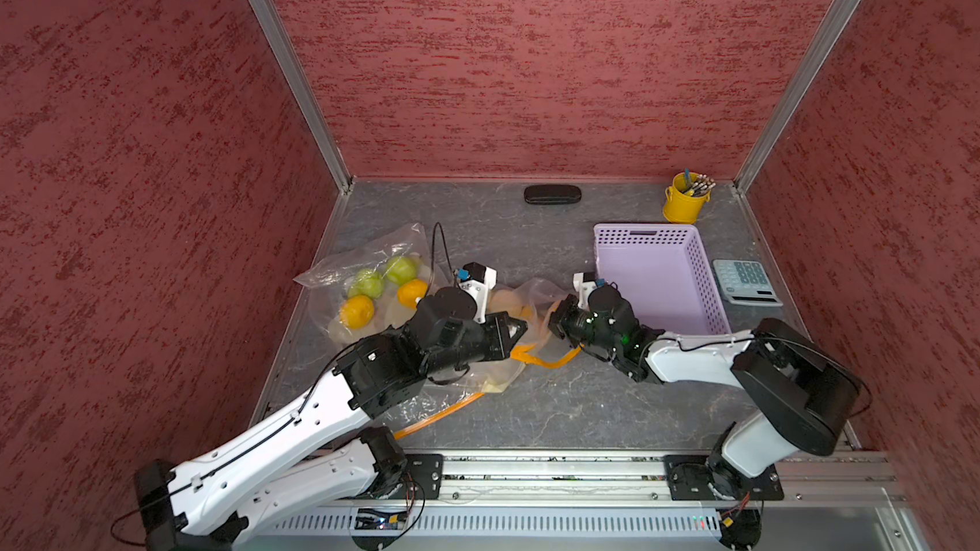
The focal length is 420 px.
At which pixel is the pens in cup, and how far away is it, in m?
(696, 184), 0.997 m
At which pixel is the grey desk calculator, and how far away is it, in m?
(743, 282), 1.000 m
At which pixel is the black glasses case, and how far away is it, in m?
(539, 192), 1.185 m
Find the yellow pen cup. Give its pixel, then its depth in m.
(683, 201), 1.075 m
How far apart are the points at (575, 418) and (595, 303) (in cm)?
28.7
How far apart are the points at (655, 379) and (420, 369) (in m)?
0.368
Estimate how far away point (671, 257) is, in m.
1.066
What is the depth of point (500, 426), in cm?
81.3
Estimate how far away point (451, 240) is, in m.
1.098
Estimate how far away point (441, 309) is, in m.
0.504
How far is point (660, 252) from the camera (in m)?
1.072
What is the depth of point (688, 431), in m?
0.809
